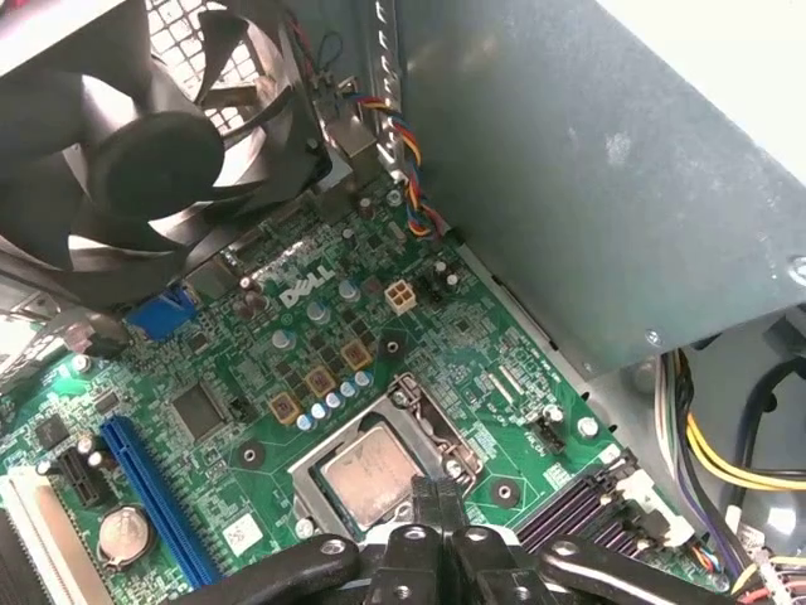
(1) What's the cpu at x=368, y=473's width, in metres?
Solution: Just about 0.032 metres.
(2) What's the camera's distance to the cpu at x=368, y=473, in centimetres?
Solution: 19.9 centimetres.
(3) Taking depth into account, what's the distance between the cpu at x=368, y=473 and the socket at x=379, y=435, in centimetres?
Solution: Roughly 1.5 centimetres in a straight line.
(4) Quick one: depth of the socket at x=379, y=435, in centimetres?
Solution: Approximately 20.2 centimetres.
